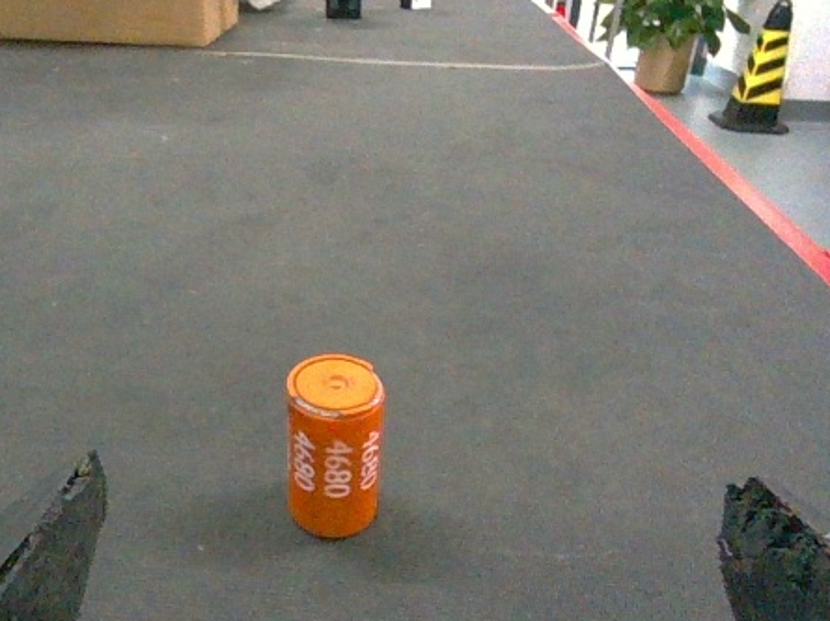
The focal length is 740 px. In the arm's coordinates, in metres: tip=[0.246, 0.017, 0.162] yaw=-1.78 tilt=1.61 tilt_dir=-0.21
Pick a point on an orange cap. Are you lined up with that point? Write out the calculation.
Orange cap: pixel (334, 446)
Where the gripper would land if it went straight down: below the picture
Gap right in the picture ≈ -0.005 m
Gap up in the picture ≈ 0.189 m
Picture right, in the arm's axes = (cos(yaw), sin(yaw)) = (cos(-1.78), sin(-1.78)) = (-0.208, -0.978)
Picture up, in the arm's axes = (-sin(yaw), cos(yaw)) = (0.978, -0.208)
Move = gap right × picture right + gap up × picture up = -0.005 × (-0.208, -0.978) + 0.189 × (0.978, -0.208) = (0.186, -0.034) m
New position = tip + move = (0.246, 0.017) + (0.186, -0.034) = (0.432, -0.017) m
Distance to move = √(0.186² + (-0.034)²) = 0.189 m
Lined up (within 0.02 m)? 0.189 ≥ 0.02, so no
